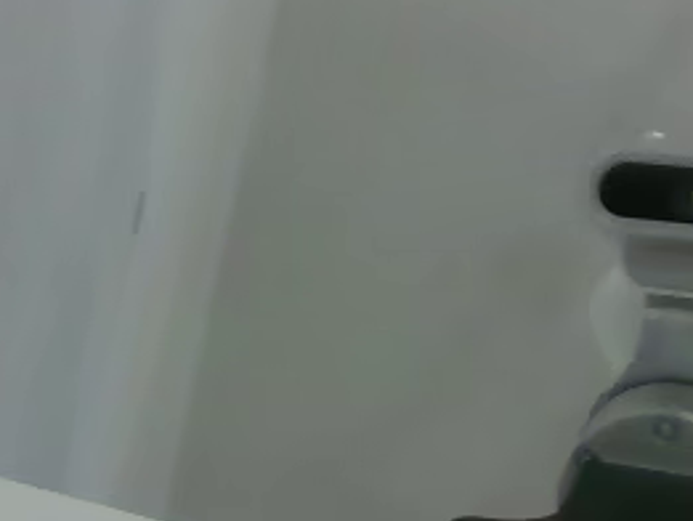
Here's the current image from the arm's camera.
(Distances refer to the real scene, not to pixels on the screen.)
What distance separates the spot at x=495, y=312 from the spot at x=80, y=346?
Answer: 0.53 meters
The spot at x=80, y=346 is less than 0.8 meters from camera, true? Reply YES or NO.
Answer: NO
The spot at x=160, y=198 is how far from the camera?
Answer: 1.43 meters
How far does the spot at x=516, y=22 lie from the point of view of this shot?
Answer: 1.68 meters
